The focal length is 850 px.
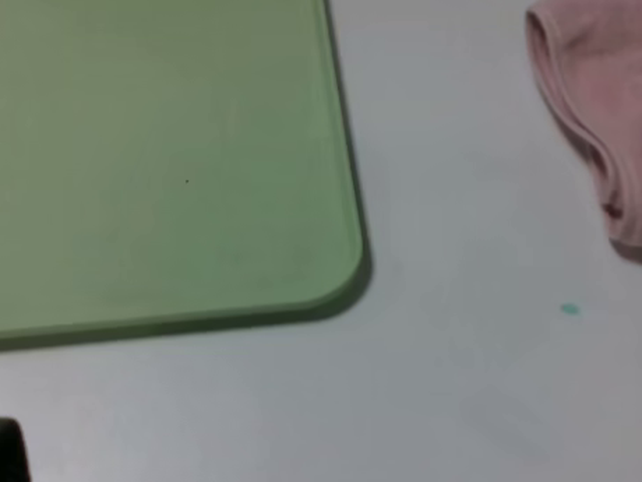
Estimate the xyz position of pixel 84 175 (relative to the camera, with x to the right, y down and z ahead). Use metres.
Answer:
(-0.124, -0.034, 0.451)

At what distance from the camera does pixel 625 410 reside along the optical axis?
37.4 centimetres

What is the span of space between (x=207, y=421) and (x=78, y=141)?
0.588 ft

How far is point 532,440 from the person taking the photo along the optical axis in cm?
36.7

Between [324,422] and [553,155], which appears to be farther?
[553,155]

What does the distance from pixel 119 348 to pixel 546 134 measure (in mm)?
253

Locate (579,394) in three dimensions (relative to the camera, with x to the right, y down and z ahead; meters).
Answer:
(0.116, 0.069, 0.379)

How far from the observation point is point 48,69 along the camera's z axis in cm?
49.5

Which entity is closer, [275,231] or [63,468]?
[63,468]

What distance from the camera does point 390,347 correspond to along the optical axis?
1.291 feet

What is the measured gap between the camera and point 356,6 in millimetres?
528

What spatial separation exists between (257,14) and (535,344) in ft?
0.86

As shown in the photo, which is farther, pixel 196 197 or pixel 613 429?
pixel 196 197

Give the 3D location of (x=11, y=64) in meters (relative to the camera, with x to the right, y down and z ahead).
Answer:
(-0.177, -0.101, 0.497)

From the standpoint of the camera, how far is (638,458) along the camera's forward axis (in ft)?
1.19

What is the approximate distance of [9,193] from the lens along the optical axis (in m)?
0.44

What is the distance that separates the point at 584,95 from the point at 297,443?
249 mm

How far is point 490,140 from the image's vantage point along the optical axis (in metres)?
0.47

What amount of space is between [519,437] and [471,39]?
250 millimetres

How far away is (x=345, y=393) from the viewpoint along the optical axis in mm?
381

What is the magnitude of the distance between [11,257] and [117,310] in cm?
6.3
